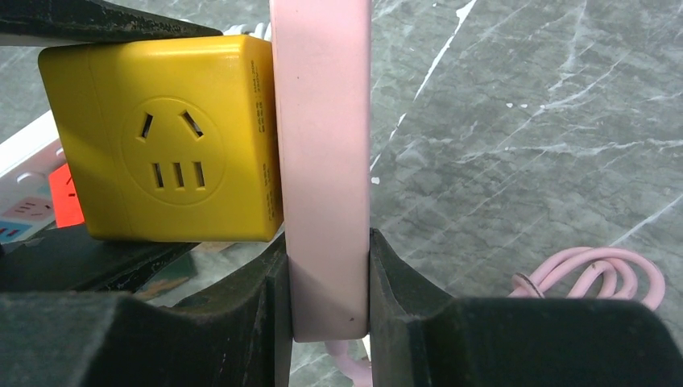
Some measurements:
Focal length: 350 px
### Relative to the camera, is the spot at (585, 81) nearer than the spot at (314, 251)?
No

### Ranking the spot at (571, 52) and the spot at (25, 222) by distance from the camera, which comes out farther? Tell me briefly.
It's the spot at (25, 222).

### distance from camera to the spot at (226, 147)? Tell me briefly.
It's 9.5cm away.

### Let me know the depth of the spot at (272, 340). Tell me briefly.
7.9cm or so.

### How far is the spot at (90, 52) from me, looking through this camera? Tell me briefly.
Somewhere near 9.1cm.

